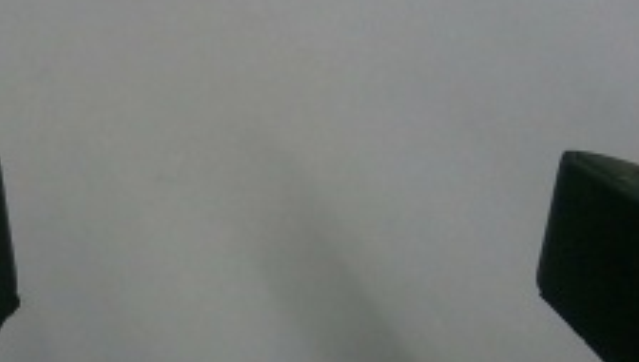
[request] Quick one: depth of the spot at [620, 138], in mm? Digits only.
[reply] 185
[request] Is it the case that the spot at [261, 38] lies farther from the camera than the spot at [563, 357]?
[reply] yes
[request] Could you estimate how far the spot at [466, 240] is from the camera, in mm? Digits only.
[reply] 173
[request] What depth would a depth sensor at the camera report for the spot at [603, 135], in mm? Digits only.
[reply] 186
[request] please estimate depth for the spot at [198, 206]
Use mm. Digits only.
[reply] 181
